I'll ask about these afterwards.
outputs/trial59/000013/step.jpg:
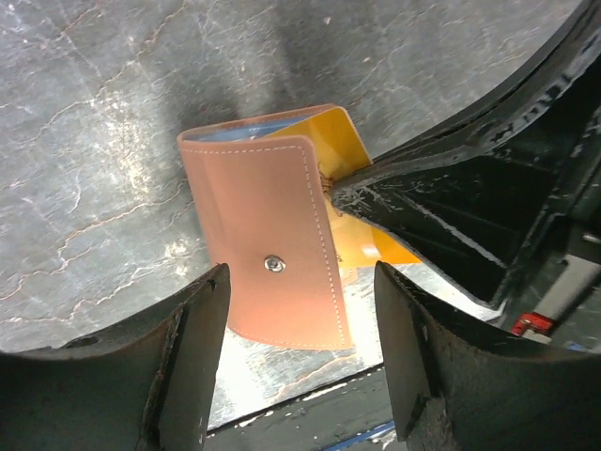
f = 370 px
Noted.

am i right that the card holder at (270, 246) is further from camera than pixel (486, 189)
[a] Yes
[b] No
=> a
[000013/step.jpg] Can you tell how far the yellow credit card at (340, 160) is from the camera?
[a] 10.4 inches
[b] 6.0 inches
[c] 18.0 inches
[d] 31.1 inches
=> b
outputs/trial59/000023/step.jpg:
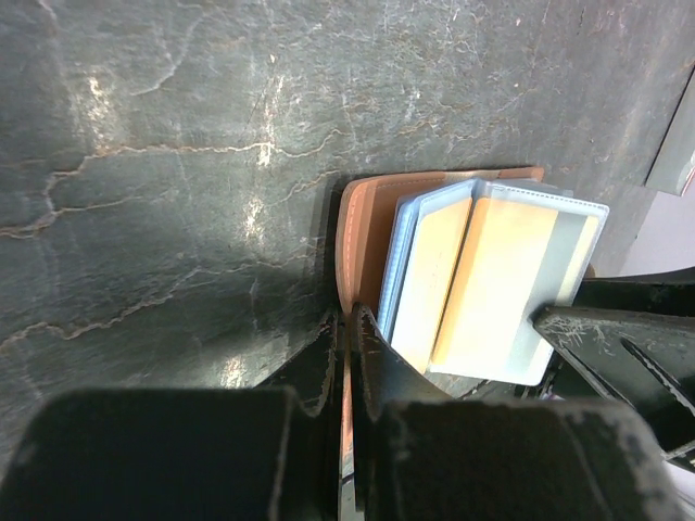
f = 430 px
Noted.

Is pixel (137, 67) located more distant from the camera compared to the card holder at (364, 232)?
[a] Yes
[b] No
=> b
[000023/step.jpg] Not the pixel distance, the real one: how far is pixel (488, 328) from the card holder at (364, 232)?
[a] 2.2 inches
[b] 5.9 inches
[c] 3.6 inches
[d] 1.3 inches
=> c
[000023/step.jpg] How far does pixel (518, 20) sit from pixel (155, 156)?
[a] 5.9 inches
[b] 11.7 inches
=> a
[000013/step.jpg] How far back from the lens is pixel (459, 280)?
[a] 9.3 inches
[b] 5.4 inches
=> b
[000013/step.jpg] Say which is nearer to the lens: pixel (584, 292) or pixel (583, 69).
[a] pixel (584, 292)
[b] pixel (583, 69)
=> b
